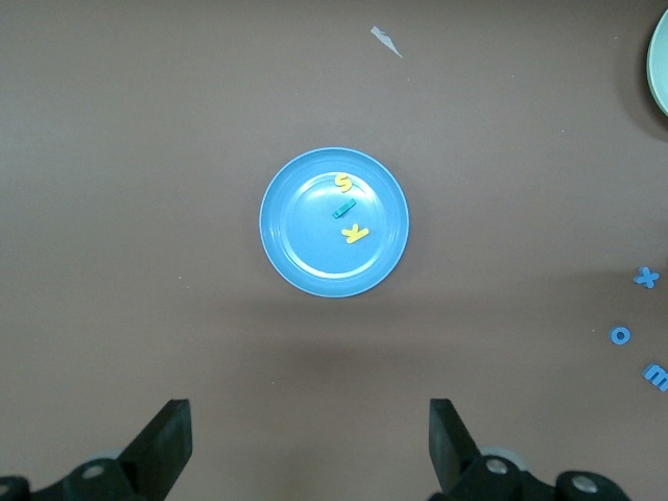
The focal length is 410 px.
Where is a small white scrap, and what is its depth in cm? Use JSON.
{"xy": [381, 36], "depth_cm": 53.1}
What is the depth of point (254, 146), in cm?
55.2
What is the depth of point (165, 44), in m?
0.54
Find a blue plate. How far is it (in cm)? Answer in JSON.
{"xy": [307, 209], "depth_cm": 55.0}
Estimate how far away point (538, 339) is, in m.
0.56
